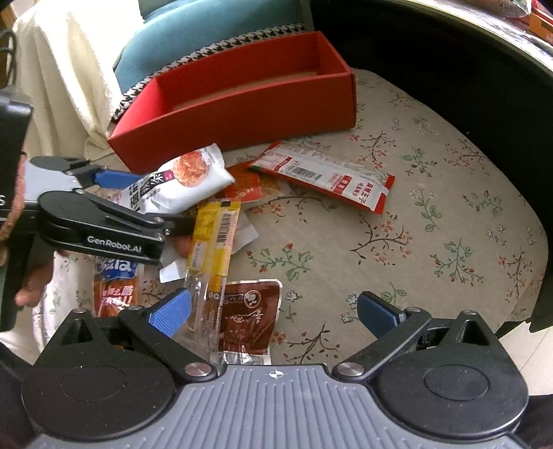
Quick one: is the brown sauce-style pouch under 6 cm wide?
Yes.
